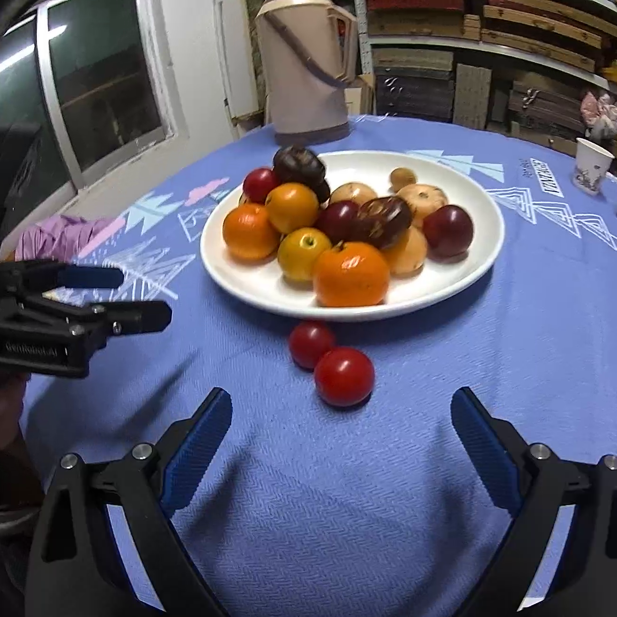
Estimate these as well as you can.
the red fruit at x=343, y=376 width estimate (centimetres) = 3
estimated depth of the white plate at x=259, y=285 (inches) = 8
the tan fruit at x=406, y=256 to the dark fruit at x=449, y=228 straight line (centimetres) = 4
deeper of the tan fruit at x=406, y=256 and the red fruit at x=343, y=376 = tan fruit
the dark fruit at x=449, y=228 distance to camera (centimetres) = 19
